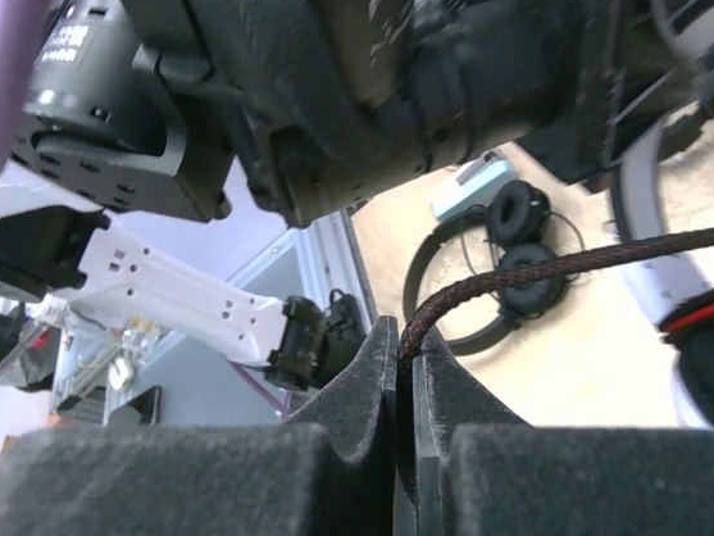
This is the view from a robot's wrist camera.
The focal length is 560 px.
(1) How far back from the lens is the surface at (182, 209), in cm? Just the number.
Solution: 19.7
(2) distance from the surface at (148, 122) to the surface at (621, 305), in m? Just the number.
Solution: 0.430
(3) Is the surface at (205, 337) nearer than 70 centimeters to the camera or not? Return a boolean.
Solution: true
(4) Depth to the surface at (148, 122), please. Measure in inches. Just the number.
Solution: 7.0
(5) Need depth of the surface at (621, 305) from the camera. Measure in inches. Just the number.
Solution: 18.8
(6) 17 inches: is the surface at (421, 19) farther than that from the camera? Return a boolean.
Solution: false
